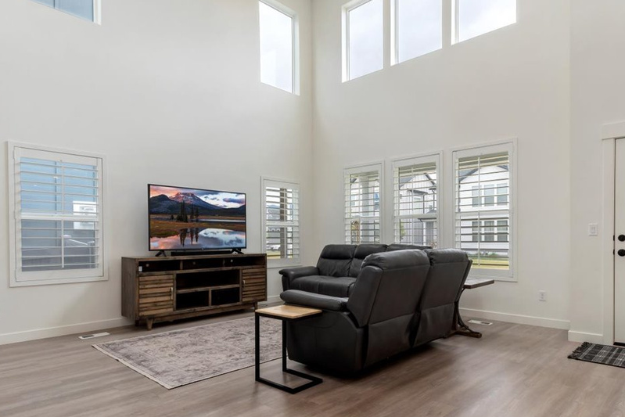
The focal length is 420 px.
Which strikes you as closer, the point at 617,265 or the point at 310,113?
the point at 617,265

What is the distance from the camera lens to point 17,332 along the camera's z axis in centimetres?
455

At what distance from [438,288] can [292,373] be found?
4.89 feet

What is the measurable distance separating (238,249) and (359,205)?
215cm

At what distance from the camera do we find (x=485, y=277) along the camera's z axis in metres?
5.25

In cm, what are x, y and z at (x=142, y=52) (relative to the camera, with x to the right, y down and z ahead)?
(-222, -205, 578)

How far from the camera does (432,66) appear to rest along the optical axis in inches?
238

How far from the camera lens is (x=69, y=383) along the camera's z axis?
3.21 metres

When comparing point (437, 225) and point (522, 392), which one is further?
point (437, 225)

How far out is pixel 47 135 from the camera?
4921mm

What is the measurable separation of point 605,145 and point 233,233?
472cm

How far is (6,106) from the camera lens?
184 inches

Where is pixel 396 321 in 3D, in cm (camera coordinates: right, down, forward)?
(69, 93, 333)

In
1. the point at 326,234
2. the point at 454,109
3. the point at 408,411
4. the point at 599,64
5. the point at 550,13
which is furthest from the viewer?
the point at 326,234

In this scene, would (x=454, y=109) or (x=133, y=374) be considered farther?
(x=454, y=109)

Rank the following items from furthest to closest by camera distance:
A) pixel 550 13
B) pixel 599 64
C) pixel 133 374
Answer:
pixel 550 13
pixel 599 64
pixel 133 374

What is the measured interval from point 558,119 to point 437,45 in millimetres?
2162

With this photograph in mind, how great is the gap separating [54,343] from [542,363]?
476 centimetres

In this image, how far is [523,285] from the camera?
492 centimetres

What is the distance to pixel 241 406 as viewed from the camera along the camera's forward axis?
2685mm

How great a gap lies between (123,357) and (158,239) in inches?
71.1

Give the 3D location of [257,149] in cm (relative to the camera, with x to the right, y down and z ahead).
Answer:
(-88, -95, 697)

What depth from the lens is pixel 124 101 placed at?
5.58 metres
